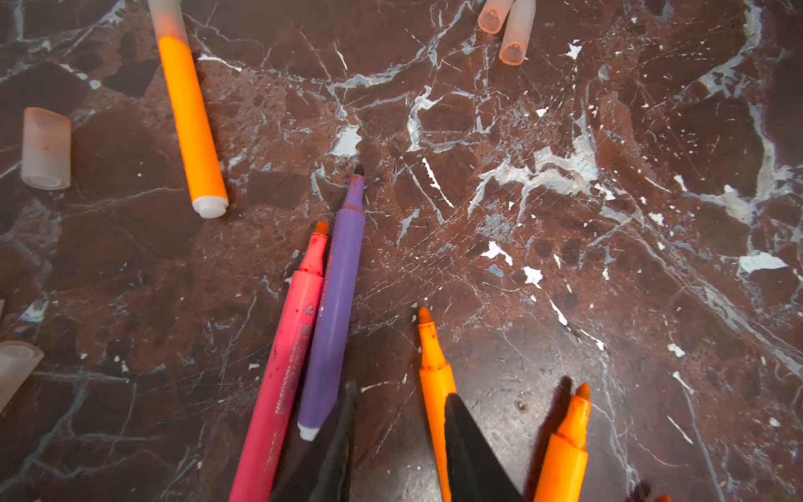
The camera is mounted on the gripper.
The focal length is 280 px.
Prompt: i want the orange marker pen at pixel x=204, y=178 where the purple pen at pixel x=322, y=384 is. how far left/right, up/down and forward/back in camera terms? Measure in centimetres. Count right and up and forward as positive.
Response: (+6.3, -9.0, -1.4)

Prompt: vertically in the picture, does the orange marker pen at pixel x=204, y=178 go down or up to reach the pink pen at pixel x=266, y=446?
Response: down

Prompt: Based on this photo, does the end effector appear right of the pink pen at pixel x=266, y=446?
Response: Yes

